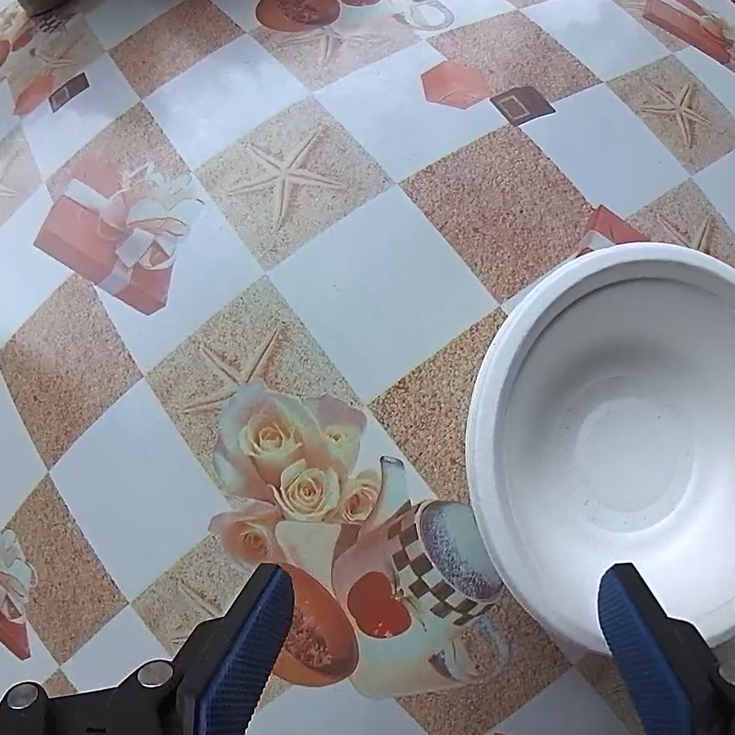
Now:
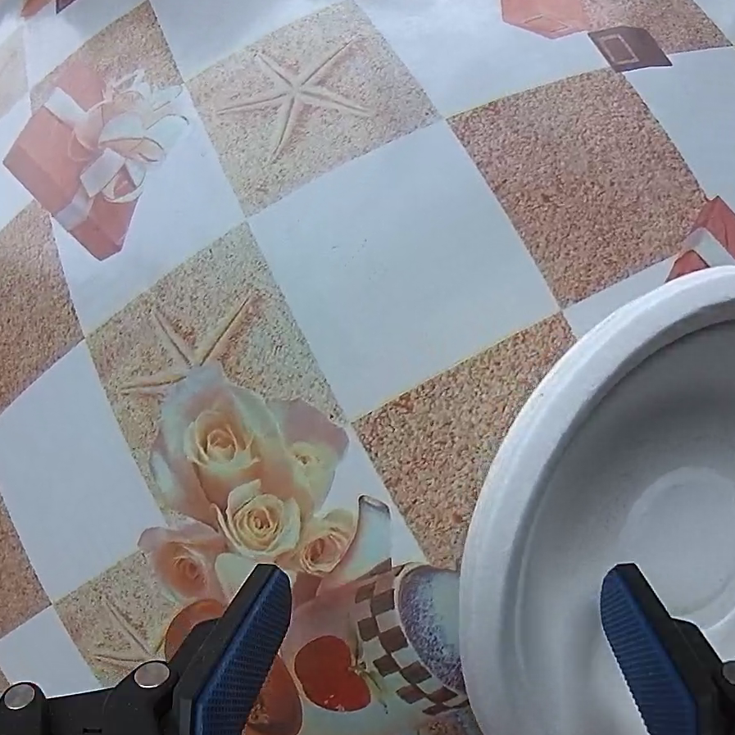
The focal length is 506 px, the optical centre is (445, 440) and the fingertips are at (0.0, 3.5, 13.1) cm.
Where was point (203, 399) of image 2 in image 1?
[252, 407]
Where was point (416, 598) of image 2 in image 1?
[433, 528]
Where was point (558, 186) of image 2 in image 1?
[483, 220]
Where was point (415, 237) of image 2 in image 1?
[391, 264]
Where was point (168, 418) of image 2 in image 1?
[225, 426]
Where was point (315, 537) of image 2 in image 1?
[352, 493]
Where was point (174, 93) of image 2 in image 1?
[185, 180]
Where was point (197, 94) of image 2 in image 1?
[205, 181]
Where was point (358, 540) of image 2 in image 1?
[384, 490]
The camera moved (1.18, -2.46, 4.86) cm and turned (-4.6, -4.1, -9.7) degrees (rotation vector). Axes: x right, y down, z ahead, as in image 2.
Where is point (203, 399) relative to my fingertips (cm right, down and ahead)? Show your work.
Same point in image 1: (252, 407)
Lens distortion: too large to triangulate
Depth by eye: about 12.0 cm
Right of the camera: about -6.3 cm
Down from the camera: about -1.1 cm
Offset = (right, down, depth) - fingertips = (-6.3, -1.1, 12.0) - (0.0, 3.5, 13.1) = (-6.3, -4.6, -1.1) cm
Between the fingers? no
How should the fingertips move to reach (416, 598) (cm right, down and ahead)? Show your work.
Same point in image 1: (433, 528)
Lens distortion: small
Without the rotation = (433, 528) rotated by (4.6, 4.1, 9.7) degrees = (458, 487)
Shift in y = 487 - 598 = -111 px
Pixels from centre = 487 - 440 = 47 px
Depth = (focal length * move down - pixels from centre * move ahead) / shift = (506 * (-2.46) - 47 * 4.86) / (-111) = (-1244.76 - 228.42) / (-111) = -1473.18 / (-111) = 13.3 cm
Right of the camera: about -0.8 cm
Down from the camera: about 4.3 cm
Offset = (right, down, depth) - fingertips = (-0.8, 4.3, 13.3) - (0.0, 3.5, 13.1) = (-0.8, 0.8, 0.2) cm
Between the fingers? yes
